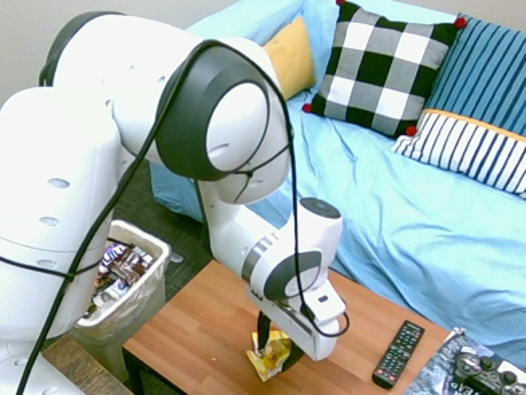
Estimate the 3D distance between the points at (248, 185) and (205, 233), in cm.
24.3
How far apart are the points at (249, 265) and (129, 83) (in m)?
0.404
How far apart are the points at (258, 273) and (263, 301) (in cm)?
21.5
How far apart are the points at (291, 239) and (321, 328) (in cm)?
17.6
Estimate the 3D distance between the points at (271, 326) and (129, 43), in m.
0.675
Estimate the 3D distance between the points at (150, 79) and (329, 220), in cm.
44.6
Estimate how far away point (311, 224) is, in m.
0.764
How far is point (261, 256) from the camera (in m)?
0.747
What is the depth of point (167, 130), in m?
0.385
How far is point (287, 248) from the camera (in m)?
0.742
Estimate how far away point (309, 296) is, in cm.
84.1
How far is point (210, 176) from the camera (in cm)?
40.7
